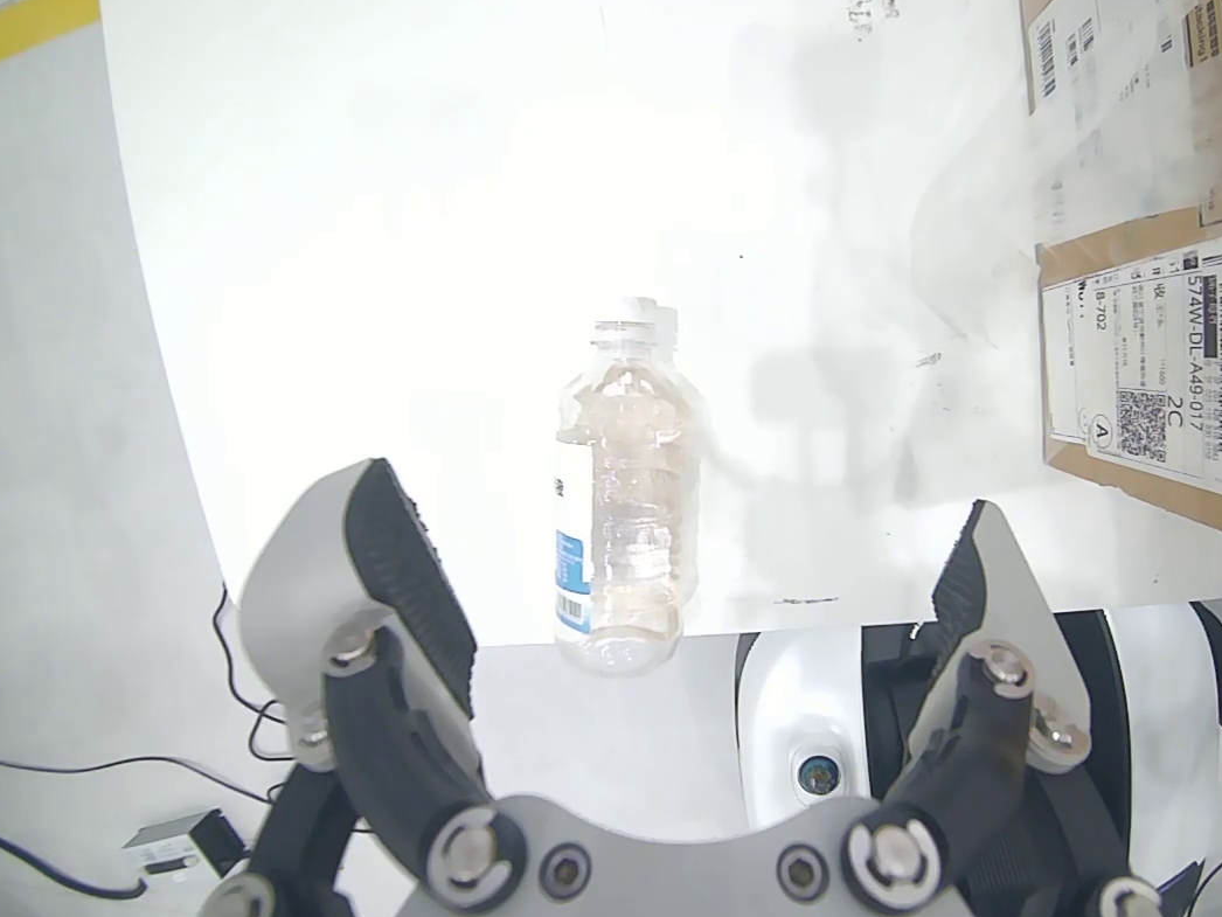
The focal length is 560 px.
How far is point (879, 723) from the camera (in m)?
0.642
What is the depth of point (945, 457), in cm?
29.7
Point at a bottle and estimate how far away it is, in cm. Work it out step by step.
Position in the image: (624, 453)
Opposite edges: (626, 298), (626, 674)
Size in pixels = 674 - 298 = 376 px
Actual size ~ 19.0 cm
Depth = focal length * actual size / size in pixels = 560 * 19.0 / 376 = 28.3 cm
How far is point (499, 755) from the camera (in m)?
1.071
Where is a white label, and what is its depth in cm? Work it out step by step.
Position in the image: (1191, 359)
Opposite edges: (1171, 478), (1176, 252)
Size in pixels = sqrt((1176 - 1171)**2 + (478 - 252)**2) = 226 px
Actual size ~ 8.2 cm
Depth = focal length * actual size / size in pixels = 560 * 8.2 / 226 = 20.3 cm
